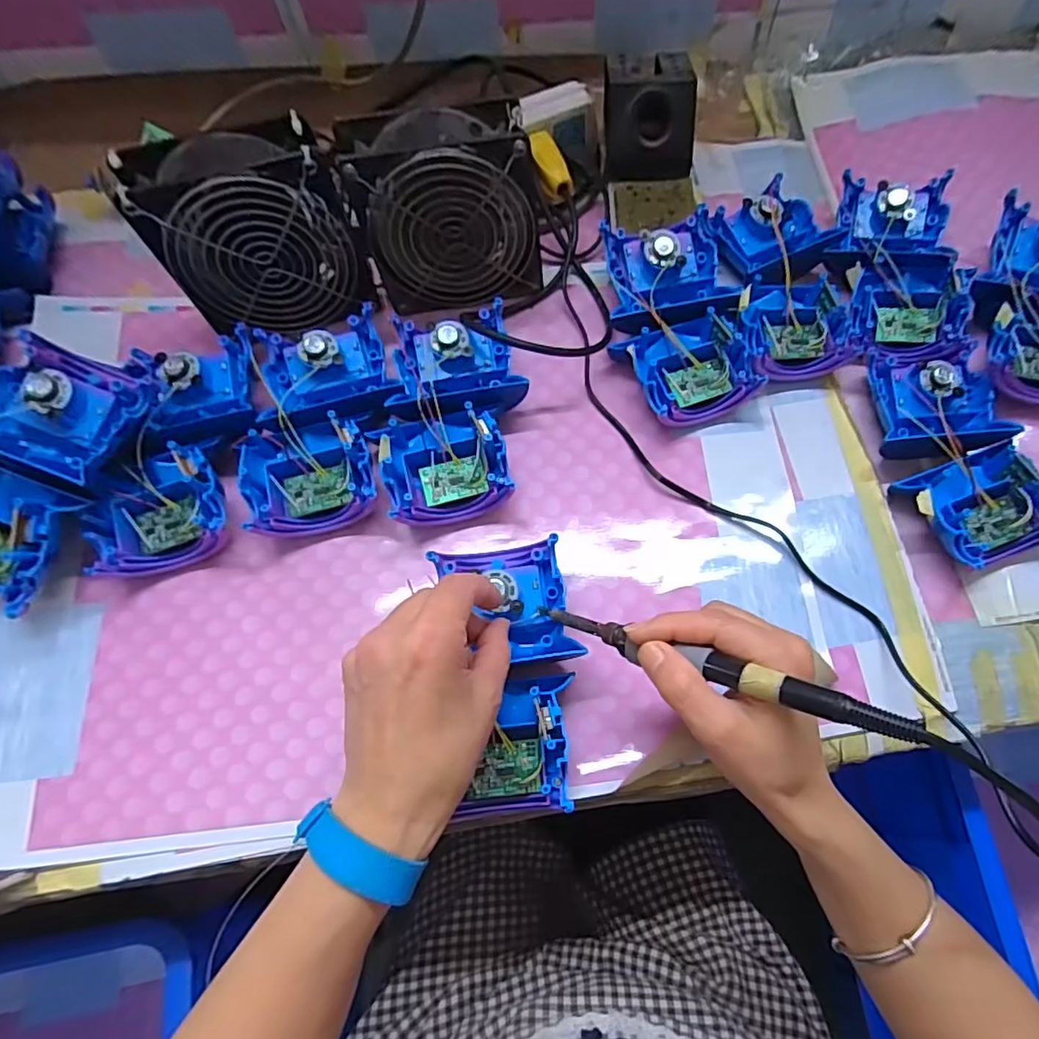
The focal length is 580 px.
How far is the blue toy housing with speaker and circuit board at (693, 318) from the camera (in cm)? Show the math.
Opposite edges: (652, 229), (704, 423)
Actual size: about 15.1 cm
Size in the image = sqrt((704 - 652)^2 + (423 - 229)^2) = 201 px
Distance = focal length * actual size / size in the image = 580 * 15.1 / 201 = 43.6 cm
